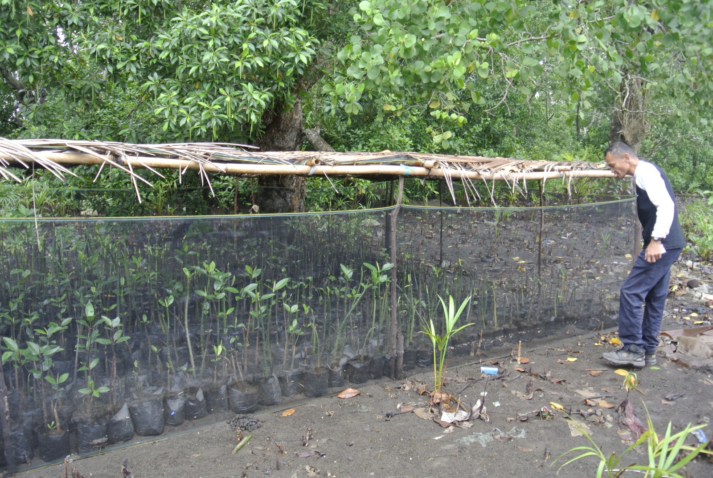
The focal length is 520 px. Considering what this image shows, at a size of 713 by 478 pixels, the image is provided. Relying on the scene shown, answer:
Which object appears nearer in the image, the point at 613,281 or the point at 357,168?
the point at 357,168

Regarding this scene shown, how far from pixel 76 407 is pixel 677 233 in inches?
165

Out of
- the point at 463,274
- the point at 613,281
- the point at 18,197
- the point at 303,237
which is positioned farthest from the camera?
the point at 18,197

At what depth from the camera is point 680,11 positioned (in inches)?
147

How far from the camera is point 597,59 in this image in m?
5.44

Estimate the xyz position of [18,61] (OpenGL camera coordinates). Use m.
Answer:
(-3.02, 1.59, -4.65)

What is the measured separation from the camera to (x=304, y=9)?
549 cm

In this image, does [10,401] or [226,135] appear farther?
[226,135]

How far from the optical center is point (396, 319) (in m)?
3.78

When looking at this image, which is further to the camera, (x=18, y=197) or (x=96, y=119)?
(x=18, y=197)

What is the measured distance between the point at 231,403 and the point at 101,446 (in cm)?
73

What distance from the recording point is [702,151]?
16.5 meters

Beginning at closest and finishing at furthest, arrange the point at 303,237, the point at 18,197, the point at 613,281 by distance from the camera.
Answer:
the point at 303,237 < the point at 613,281 < the point at 18,197

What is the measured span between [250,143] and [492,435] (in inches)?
181

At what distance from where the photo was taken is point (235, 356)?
10.6 ft

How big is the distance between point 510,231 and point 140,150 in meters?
2.91

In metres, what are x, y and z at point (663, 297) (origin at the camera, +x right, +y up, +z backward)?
(2.39, -0.46, -4.05)

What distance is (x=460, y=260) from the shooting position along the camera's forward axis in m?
4.16

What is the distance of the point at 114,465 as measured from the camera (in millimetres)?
2703

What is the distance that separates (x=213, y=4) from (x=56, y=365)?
314 cm

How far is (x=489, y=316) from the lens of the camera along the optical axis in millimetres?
4289

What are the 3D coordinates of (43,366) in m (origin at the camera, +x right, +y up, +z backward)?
(-1.60, -0.65, -2.67)

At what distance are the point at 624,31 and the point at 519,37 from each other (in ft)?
11.6
